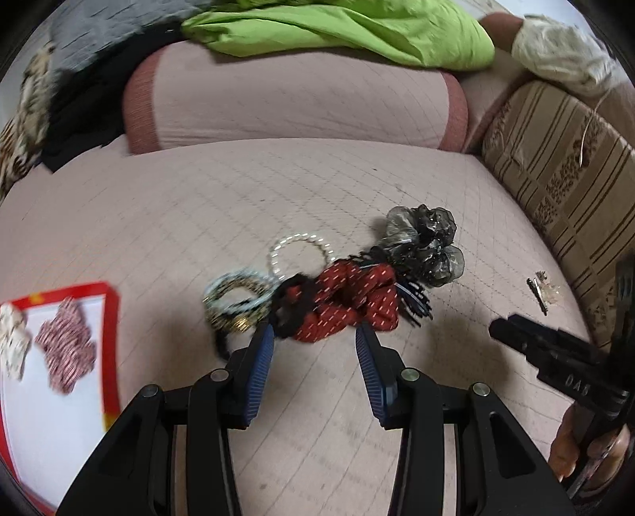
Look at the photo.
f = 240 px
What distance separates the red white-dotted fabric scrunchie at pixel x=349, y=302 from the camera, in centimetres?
18.7 centimetres
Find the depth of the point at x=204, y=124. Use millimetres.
366 millimetres
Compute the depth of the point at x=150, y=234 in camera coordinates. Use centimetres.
24.1 centimetres
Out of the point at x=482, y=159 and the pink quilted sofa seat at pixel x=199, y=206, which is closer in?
the pink quilted sofa seat at pixel x=199, y=206
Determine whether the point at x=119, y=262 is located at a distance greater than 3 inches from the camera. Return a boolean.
true
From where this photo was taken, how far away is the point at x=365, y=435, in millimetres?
162 millimetres
